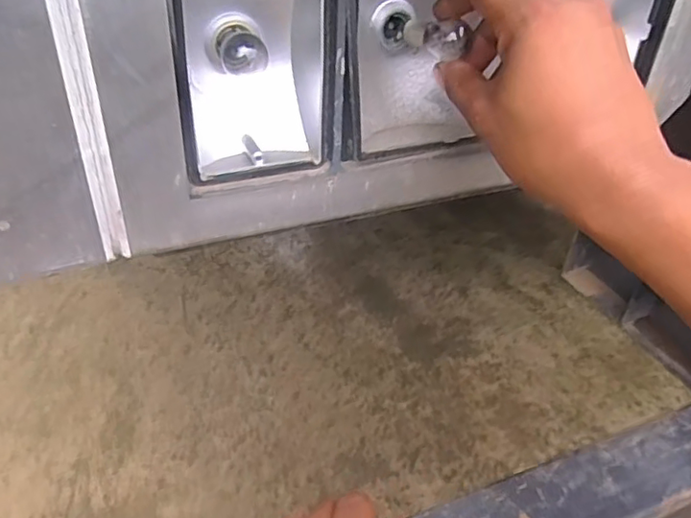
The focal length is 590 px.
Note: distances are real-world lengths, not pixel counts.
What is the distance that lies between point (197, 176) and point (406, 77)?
6.17 inches

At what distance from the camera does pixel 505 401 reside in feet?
3.575

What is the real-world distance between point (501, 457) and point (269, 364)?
0.443 m

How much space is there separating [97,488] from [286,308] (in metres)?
0.487

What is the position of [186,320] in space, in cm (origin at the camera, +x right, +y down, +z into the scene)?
(-31.8, 12.4, 118.9)

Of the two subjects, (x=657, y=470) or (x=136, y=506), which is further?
(x=136, y=506)

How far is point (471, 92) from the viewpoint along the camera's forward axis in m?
0.309

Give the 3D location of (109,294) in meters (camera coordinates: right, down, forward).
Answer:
(-0.490, 0.075, 1.234)

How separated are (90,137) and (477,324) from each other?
1.058 metres

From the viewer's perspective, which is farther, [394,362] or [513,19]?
[394,362]

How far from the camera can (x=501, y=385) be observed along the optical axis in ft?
3.664

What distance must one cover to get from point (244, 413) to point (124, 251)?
2.514 ft

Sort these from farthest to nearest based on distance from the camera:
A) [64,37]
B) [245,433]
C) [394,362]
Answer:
[394,362], [245,433], [64,37]

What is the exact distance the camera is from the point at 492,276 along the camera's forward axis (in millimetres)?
1341

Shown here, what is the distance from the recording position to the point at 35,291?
1.220m

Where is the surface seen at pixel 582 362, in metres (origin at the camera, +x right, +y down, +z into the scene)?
(0.463, 0.202, 1.160)

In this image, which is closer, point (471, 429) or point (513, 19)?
point (513, 19)

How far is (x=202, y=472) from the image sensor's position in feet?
3.082

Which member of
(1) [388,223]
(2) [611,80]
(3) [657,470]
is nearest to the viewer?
(2) [611,80]

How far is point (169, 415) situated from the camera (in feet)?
3.327

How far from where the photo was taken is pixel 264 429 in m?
1.006

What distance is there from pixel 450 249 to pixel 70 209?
1.170 meters

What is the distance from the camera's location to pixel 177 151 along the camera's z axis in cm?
29.3
